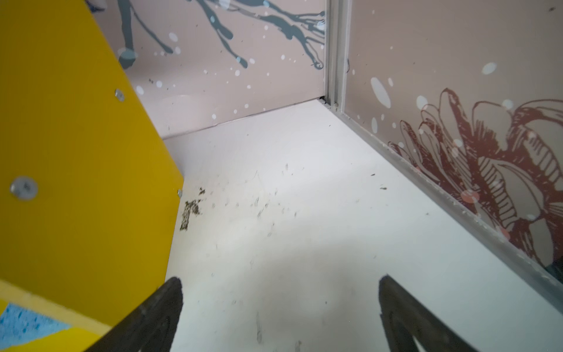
[INFO] the spot at (341, 23)/the spot at (447, 64) closer to camera: the spot at (447, 64)
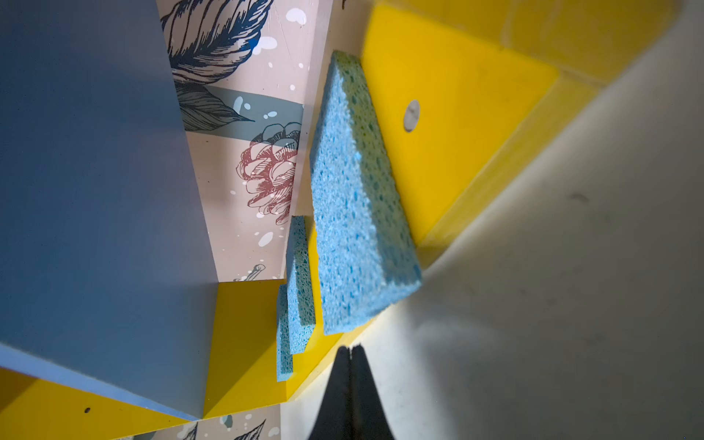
[INFO] the spot at (110, 369)/the spot at (264, 21) closer to camera: the spot at (110, 369)
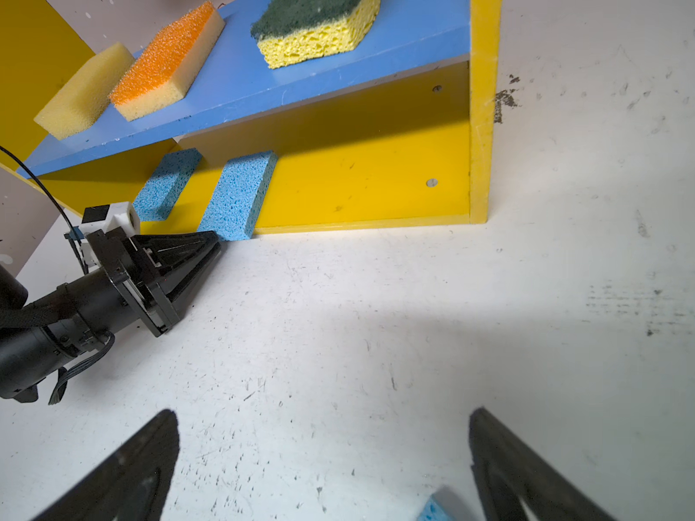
[INFO] the spot at (599, 186)/the spot at (223, 306) closer to camera: the spot at (599, 186)
